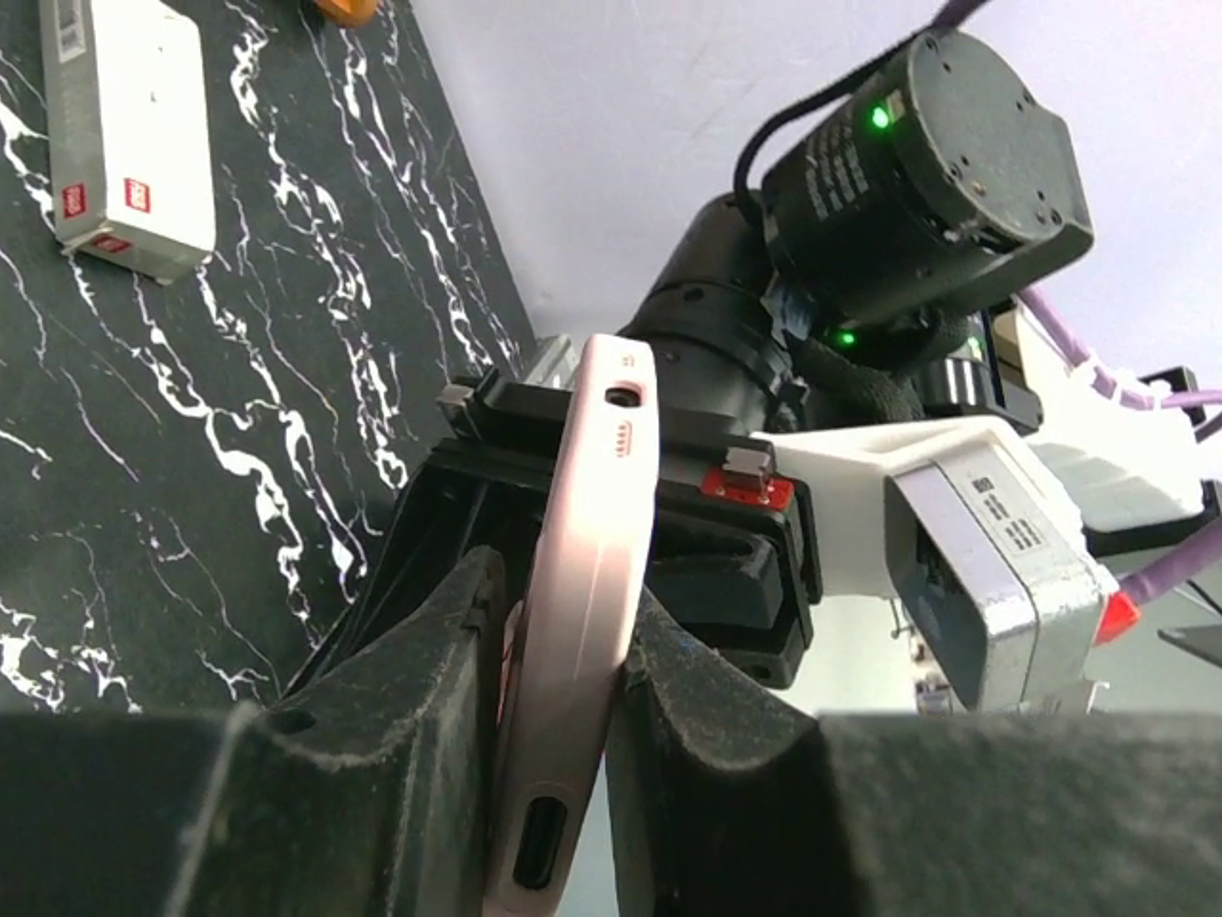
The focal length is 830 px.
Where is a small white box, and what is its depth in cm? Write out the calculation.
Position in the image: (121, 48)
Edges: (50, 144), (206, 135)
Apparent span = √((206 − 50)² + (144 − 135)²) = 156 px
Physical span ≈ 6.2 cm
Depth = focal length × physical span ÷ apparent span = 830 × 6.2 ÷ 156 = 33.0 cm
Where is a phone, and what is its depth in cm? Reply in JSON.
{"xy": [571, 621], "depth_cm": 10.2}
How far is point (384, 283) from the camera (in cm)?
54.5
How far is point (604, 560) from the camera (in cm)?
10.1
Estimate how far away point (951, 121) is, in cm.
18.2
